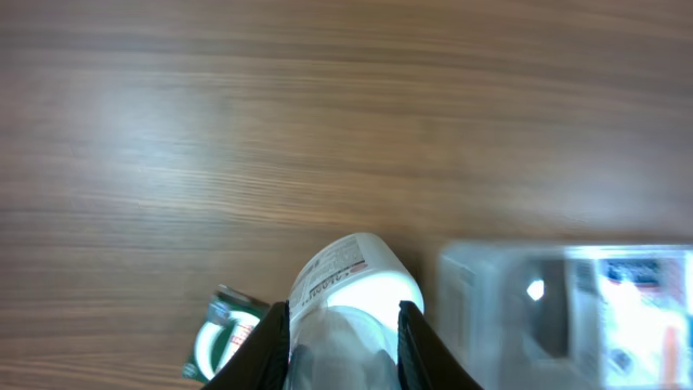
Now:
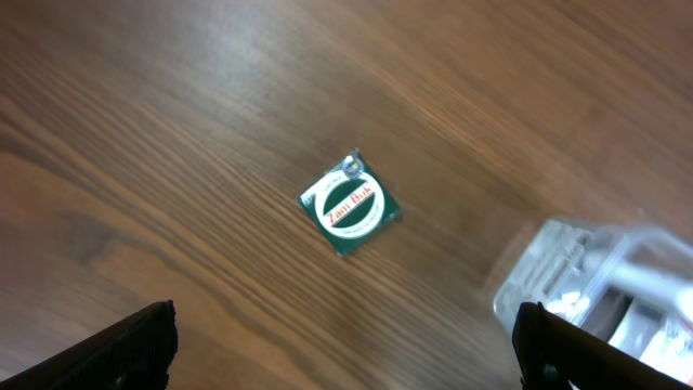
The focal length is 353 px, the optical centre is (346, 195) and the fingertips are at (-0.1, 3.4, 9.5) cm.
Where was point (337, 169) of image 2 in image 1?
[207, 321]
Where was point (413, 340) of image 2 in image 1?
out of view
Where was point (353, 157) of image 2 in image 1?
[215, 302]
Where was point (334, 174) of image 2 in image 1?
[207, 329]
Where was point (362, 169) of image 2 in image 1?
[229, 309]
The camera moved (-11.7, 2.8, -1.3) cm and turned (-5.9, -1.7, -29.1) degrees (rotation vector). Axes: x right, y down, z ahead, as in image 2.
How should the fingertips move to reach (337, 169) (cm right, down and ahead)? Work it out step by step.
Match in image 1: (207, 321)
Lens distortion: small
With the camera's turn undone = (207, 321) rotated by (5.9, 1.7, 29.1) degrees = (188, 204)
Shift in x = 188 - 337 = -149 px
Pixels from centre = 188 - 346 = -158 px
Depth = (focal length * move right - pixels from centre * move ahead) / shift = (353 * (-11.7) - (-158) * (-1.3)) / (-149) = (-4130.1 - 205.4) / (-149) = -4335.5 / (-149) = 29.1 cm
Right of the camera = (x - centre x) * depth / focal length = (337 - 346) * 29.1 / 353 = -0.7 cm
Down from the camera = (y - centre y) * depth / focal length = (169 - 195) * 29.1 / 353 = -2.1 cm
Offset = (right, down, depth) - fingertips = (-0.7, -2.1, 29.1) - (-0.1, 3.4, 9.5) = (-0.6, -5.5, 19.6) cm
Would the fingertips close on that exact spot? no
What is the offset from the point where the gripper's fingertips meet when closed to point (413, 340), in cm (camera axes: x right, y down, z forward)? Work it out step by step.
Match in image 1: out of view, so can't triangulate
Depth by eye ~ 33.2 cm
Right of the camera = (x - centre x) * depth / focal length = (413 - 346) * 33.2 / 353 = 6.3 cm
Down from the camera = (y - centre y) * depth / focal length = (340 - 195) * 33.2 / 353 = 13.6 cm
Offset = (right, down, depth) - fingertips = (6.3, 13.6, 33.2) - (-0.1, 3.4, 9.5) = (6.4, 10.2, 23.7) cm
Would the fingertips close on that exact spot? no
